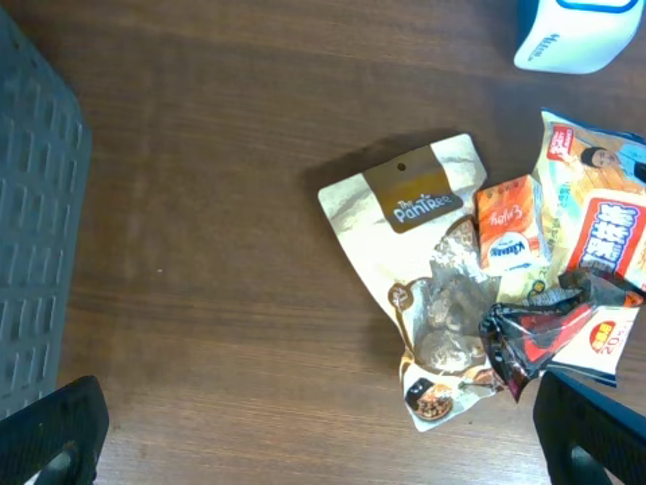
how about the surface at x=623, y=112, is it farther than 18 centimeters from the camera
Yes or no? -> yes
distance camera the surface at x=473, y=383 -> 36.4 centimeters
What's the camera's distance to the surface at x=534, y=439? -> 39.0 centimeters
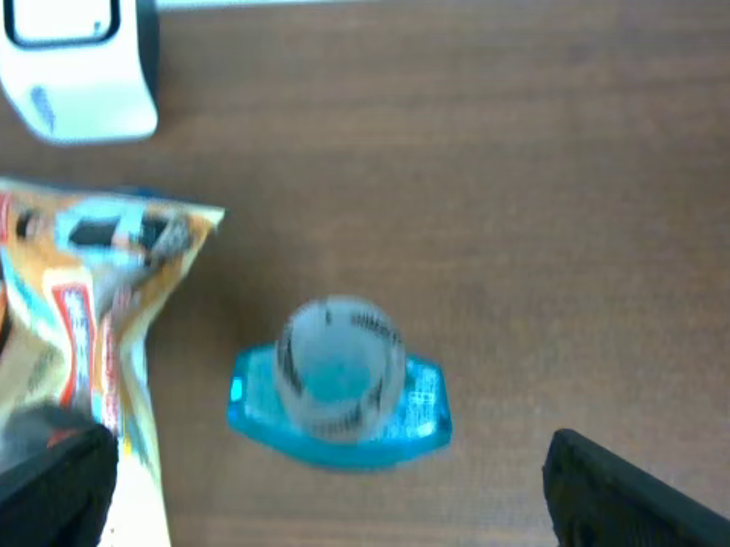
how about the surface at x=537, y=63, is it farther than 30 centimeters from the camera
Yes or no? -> yes
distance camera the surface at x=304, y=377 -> 11.2 centimeters
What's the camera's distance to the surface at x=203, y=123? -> 35.2 centimeters
